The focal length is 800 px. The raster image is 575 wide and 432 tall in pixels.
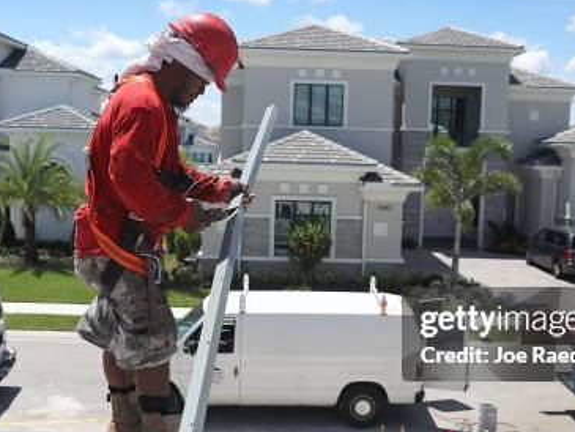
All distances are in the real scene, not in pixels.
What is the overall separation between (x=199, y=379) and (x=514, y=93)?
3235 cm

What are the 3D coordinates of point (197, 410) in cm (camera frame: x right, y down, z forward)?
(-27, 60, 245)

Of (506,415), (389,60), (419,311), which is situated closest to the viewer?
(506,415)

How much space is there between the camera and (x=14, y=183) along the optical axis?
82.6 feet

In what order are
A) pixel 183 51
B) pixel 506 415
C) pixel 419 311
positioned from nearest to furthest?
pixel 183 51 → pixel 506 415 → pixel 419 311

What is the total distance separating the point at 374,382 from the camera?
12.1 metres

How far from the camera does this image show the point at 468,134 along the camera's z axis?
32.2 meters

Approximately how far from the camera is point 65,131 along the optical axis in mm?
28788

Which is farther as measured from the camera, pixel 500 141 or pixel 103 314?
pixel 500 141

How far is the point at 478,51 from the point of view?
30091mm

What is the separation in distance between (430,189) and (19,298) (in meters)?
11.6

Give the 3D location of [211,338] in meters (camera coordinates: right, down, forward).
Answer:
(-0.25, 0.40, 2.60)

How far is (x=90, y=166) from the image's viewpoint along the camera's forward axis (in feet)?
12.9

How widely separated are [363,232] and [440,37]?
11.2 meters

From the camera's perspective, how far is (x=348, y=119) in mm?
27164

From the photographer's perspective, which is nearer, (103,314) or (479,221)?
(103,314)

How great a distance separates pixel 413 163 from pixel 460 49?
463 cm

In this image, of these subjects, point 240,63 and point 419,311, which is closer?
point 419,311

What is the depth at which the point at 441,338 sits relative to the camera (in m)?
16.5

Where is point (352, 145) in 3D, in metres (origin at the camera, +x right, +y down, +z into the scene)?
(2.20, -2.38, 27.15)

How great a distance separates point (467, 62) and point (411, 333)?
2059 cm

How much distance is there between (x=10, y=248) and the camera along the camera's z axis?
26885 millimetres

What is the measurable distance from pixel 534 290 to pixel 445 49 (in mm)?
11418
